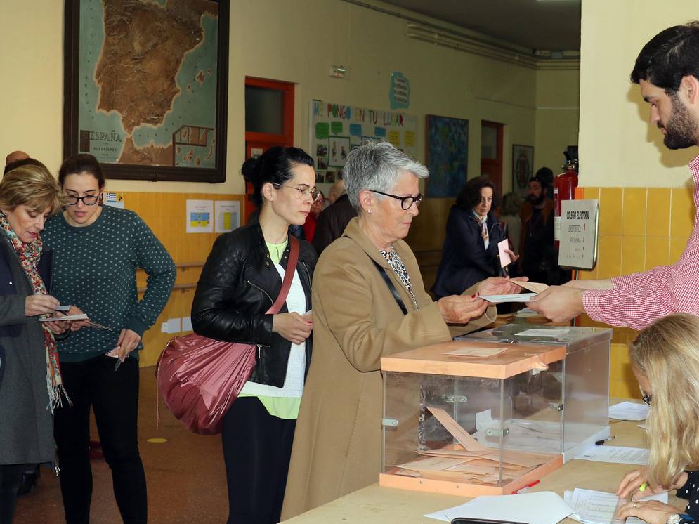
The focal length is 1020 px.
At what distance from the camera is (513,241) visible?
12.5 m

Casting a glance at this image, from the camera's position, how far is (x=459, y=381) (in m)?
2.53

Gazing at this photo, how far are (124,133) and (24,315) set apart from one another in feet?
18.4

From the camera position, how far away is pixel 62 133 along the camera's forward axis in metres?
8.33

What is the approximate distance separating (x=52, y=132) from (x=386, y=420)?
632 centimetres

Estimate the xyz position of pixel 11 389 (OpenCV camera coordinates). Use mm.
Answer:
(-1195, 451, 3610)

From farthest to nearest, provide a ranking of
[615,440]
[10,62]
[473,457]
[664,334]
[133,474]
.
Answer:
[10,62], [133,474], [615,440], [473,457], [664,334]

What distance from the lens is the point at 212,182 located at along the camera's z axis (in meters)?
9.99

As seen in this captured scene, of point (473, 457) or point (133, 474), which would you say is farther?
point (133, 474)

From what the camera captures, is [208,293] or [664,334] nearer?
[664,334]

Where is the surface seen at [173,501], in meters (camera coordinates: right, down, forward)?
(-0.90, 1.24, 5.25)

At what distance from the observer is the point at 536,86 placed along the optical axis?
16.8 meters

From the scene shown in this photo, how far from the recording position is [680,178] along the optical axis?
192 inches

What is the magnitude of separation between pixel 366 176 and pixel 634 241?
2.48 meters

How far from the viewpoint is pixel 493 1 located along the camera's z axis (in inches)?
497

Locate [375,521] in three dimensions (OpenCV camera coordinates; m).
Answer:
(0.06, 0.57, 2.24)

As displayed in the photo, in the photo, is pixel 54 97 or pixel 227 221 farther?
pixel 227 221

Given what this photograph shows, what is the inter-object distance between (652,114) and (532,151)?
46.8 ft

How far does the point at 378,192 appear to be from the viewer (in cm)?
291

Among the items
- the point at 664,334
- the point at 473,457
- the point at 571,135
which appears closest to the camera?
the point at 664,334

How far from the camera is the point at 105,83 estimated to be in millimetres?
8682

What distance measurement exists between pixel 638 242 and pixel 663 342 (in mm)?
2932

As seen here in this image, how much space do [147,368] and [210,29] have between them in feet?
10.6
